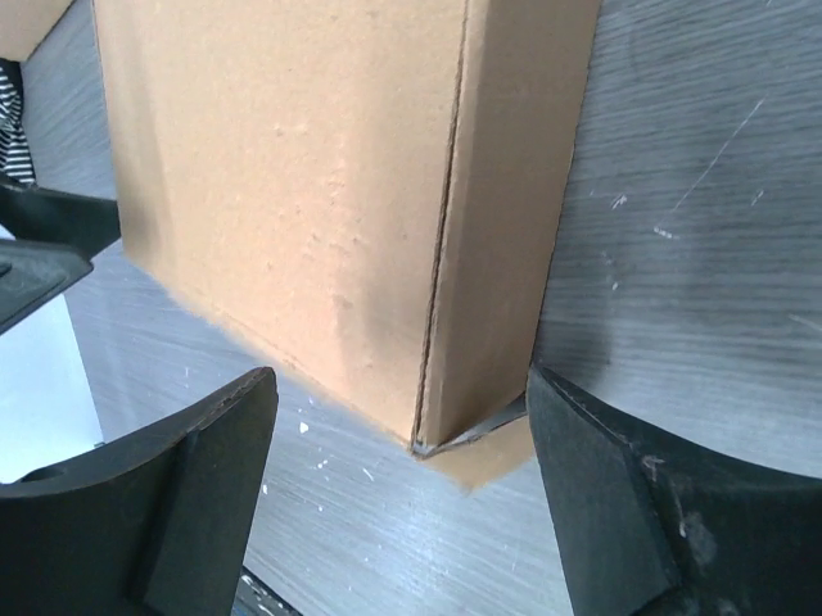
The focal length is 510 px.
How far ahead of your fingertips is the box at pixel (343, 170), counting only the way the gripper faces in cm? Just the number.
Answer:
5.4
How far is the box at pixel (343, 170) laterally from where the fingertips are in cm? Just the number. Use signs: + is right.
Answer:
-1.7
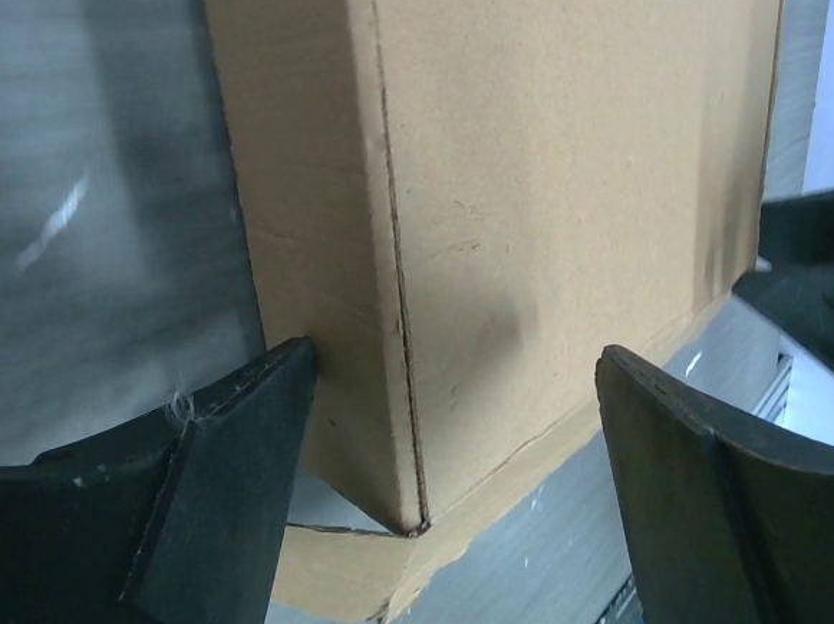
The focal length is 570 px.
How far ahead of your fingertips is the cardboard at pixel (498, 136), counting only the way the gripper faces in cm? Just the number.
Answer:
3.4
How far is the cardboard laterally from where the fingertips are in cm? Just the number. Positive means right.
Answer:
1.2
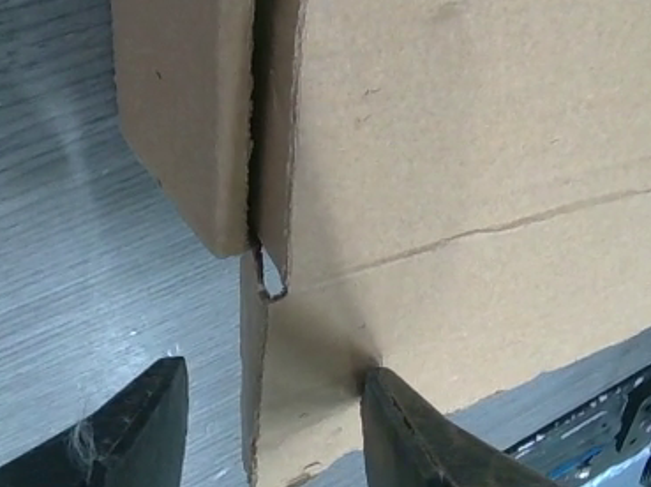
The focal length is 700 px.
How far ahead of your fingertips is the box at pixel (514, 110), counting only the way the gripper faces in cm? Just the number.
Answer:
2.0
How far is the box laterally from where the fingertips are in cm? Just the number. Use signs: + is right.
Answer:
4.4
